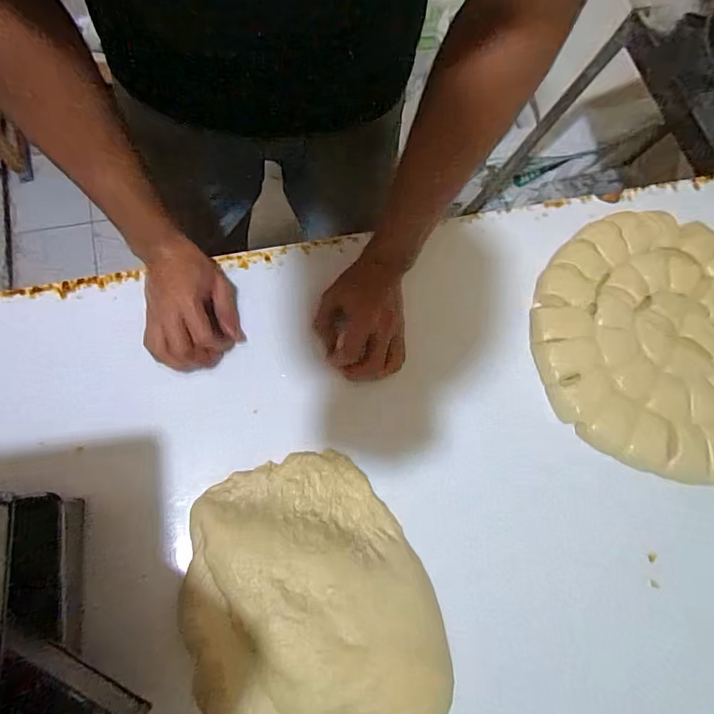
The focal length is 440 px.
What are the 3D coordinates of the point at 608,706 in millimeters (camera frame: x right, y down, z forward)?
(253, 356, 469)

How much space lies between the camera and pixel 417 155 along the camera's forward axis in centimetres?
42.9

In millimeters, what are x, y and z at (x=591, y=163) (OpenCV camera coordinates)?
(659, -549, 1336)

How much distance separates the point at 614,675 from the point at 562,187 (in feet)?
3.687

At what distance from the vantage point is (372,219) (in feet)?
2.183

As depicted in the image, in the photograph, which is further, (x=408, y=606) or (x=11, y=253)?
(x=11, y=253)

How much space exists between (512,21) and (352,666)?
0.496 metres

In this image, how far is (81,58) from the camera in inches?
13.95

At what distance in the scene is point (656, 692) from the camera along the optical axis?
46.9 cm

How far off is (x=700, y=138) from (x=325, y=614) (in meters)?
1.000

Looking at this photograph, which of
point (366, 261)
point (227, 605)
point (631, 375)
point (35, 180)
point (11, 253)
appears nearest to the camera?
point (227, 605)

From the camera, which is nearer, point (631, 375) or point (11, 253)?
point (631, 375)

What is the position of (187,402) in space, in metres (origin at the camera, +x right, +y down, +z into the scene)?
(-0.189, 0.051, 0.476)

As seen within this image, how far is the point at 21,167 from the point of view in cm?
139.0

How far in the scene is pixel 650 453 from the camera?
0.508 metres

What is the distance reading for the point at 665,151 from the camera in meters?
1.294

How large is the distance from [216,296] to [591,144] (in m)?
1.314

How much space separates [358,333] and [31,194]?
151.5 centimetres

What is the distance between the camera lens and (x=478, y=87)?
14.39 inches

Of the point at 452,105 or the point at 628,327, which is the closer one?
the point at 452,105

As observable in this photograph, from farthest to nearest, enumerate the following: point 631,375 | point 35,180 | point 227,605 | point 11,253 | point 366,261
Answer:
1. point 35,180
2. point 11,253
3. point 631,375
4. point 366,261
5. point 227,605

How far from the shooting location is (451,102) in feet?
1.252

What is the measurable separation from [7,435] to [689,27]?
129.3 centimetres
